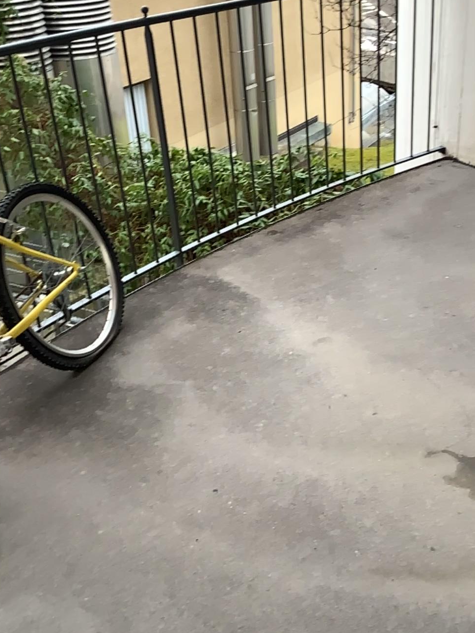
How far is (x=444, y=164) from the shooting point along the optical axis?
434cm

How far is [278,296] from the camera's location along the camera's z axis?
304 cm

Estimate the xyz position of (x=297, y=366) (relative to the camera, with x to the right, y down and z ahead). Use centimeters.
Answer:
(20, 16, 259)

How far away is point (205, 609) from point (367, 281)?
1.67 meters

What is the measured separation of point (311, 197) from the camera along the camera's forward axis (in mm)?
3897

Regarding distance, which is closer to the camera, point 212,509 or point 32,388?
point 212,509

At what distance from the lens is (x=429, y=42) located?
418cm

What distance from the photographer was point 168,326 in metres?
2.87

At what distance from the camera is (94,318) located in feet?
9.01

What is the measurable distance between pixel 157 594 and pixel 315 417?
76 cm

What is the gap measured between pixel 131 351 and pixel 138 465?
62 centimetres

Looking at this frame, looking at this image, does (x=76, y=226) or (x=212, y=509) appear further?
(x=76, y=226)

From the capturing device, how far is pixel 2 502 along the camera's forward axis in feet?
6.83

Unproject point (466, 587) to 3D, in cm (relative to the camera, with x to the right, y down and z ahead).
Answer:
(50, 59, 175)

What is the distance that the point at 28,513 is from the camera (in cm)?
204

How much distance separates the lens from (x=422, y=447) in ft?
7.16

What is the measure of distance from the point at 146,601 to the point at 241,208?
7.16 ft

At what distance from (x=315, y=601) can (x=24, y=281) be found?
4.44 ft

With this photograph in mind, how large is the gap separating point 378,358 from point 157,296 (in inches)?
36.8

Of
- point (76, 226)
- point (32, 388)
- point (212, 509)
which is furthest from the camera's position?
point (76, 226)

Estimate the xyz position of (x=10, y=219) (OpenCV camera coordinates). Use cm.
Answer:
(-72, -31, 248)

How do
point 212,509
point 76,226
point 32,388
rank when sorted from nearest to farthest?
1. point 212,509
2. point 32,388
3. point 76,226
